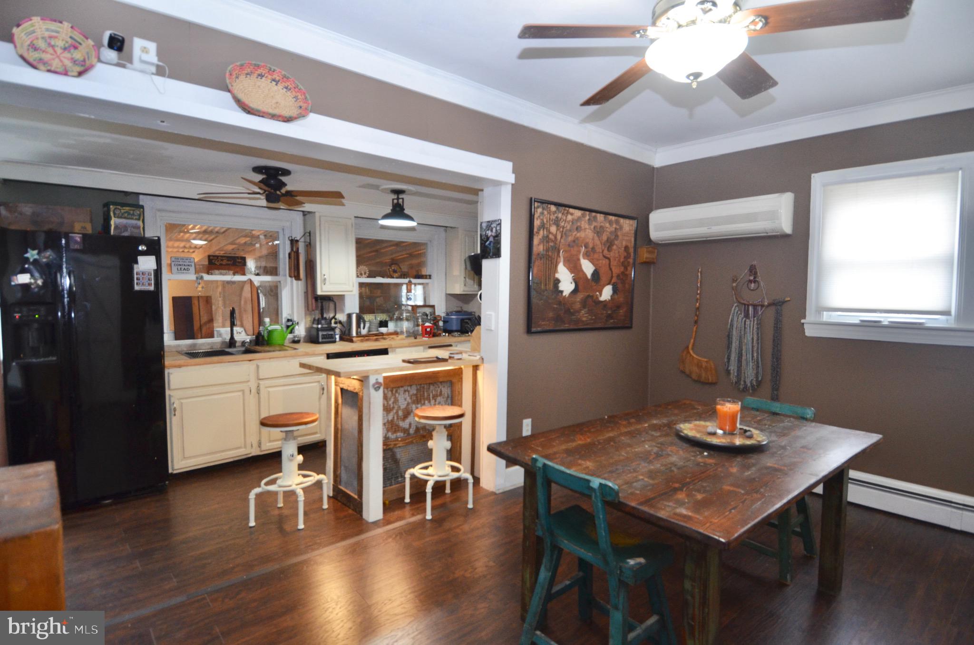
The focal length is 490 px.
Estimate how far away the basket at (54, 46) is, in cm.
176.2
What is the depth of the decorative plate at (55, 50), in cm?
176.2
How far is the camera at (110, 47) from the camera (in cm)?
186.1
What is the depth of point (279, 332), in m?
4.25
